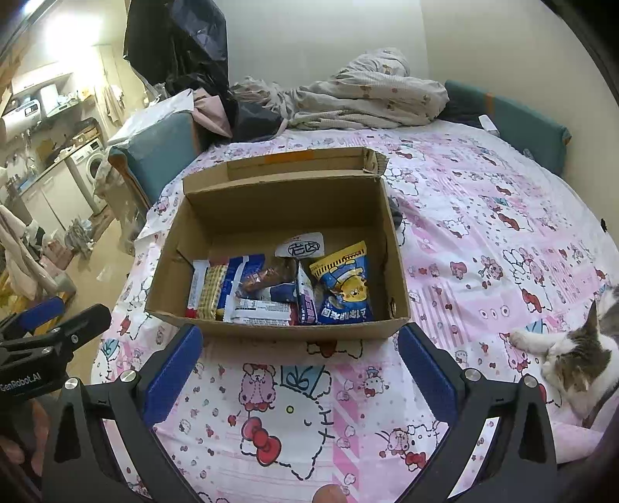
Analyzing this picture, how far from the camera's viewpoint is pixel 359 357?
0.260 m

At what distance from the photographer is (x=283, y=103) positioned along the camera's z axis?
1.042 metres

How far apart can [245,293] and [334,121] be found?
84.3 cm

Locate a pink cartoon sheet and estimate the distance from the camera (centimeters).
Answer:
[483,240], 32.7 centimeters

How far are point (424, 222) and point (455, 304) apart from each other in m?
0.168

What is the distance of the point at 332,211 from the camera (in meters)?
0.336

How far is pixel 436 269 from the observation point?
0.314 m

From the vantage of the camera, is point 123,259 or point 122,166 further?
point 123,259

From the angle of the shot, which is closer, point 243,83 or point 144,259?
point 144,259

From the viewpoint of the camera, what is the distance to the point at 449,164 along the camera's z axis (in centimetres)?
54.1

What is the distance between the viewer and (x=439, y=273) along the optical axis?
0.309 metres

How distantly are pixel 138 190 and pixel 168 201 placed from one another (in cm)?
9.6

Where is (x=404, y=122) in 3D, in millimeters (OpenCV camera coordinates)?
(453, -588, 845)

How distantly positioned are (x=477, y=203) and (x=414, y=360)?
490 millimetres

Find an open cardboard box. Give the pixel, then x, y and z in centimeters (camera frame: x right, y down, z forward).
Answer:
[270, 209], at (-4.2, -7.0, 33.9)

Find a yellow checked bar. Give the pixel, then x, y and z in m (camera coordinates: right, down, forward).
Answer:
(212, 290), at (-0.114, 0.043, 0.294)

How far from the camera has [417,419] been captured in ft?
0.615

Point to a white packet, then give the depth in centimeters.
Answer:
(263, 309), 27.3 centimeters

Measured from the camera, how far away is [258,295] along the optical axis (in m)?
0.292

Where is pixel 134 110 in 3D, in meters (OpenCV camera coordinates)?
(-2.230, -1.983, 2.155)

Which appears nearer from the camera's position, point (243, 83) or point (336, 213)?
point (336, 213)
